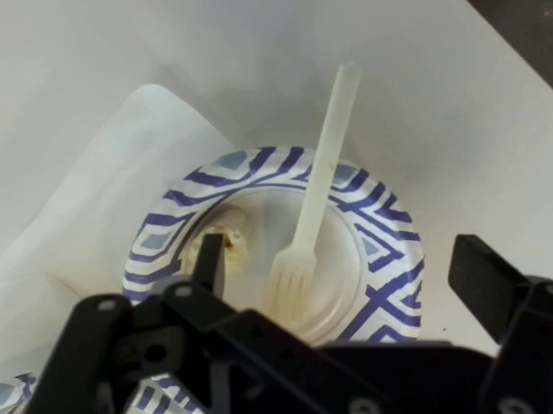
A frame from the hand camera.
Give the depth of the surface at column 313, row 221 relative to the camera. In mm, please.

217

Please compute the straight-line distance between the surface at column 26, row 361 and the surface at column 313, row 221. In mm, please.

184

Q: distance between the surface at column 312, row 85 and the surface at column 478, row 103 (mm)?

93

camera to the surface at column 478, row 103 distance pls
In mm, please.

236

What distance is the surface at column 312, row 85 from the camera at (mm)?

223

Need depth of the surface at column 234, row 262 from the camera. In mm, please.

229

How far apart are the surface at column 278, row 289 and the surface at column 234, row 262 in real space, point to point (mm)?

33

